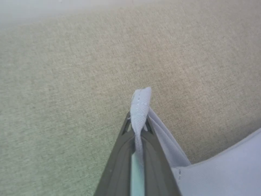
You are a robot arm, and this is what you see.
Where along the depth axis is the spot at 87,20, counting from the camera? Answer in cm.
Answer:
18.3 cm
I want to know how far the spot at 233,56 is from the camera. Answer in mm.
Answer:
180 mm
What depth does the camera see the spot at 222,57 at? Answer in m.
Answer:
0.178 m
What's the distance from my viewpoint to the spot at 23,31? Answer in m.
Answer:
0.170 m
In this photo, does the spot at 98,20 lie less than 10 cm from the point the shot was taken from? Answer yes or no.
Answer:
No
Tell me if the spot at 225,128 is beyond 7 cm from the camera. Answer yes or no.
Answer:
Yes
